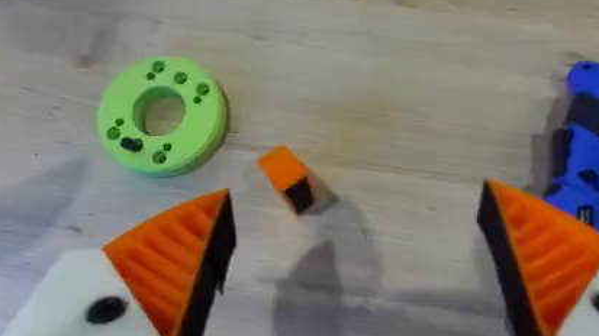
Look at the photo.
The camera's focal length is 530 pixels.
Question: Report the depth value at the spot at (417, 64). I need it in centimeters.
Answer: 39.8cm

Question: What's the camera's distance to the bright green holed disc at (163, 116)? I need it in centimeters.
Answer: 40.5cm

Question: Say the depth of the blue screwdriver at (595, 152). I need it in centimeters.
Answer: 33.4cm

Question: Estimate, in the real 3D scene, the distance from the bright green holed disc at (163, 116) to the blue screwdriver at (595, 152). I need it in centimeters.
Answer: 30.6cm

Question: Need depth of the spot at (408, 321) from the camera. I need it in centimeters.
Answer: 35.7cm

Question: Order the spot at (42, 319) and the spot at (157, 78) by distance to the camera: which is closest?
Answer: the spot at (42, 319)

